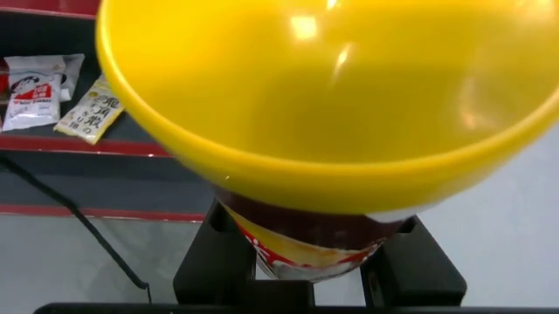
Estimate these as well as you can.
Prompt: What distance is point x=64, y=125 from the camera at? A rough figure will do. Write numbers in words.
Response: Seven hundred seventy-four millimetres

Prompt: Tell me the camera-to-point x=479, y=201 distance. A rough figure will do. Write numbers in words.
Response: One thousand two hundred ninety-nine millimetres

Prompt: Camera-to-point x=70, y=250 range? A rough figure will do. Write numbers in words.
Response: One thousand one hundred twelve millimetres

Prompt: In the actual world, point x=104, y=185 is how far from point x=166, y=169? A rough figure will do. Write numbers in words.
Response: Two hundred forty-two millimetres

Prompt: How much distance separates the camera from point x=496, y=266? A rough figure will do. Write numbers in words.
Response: One thousand two hundred fourteen millimetres

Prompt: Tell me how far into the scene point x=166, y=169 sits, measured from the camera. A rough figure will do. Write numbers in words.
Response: One thousand two hundred two millimetres

